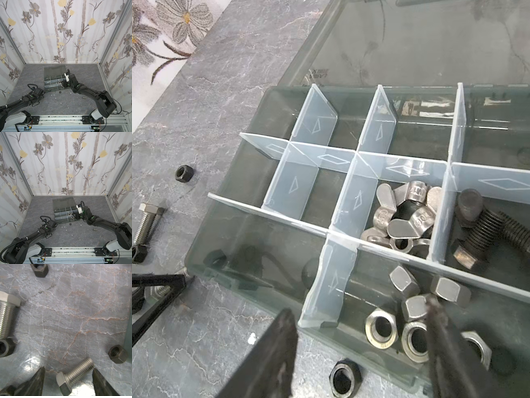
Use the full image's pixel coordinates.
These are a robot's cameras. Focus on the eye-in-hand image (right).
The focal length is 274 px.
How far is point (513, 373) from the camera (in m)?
0.17
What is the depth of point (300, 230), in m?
0.28
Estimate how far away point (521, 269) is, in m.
0.19
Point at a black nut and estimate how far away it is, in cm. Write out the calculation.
Position in the image: (345, 378)
Endpoints: (331, 372), (360, 386)
Size in pixels = √((360 - 331)² + (386 - 372)²) = 32 px
Physical size ≈ 2.3 cm
Distance from the camera = focal length × physical size / size in pixels = 274 × 2.3 / 32 = 19.7 cm
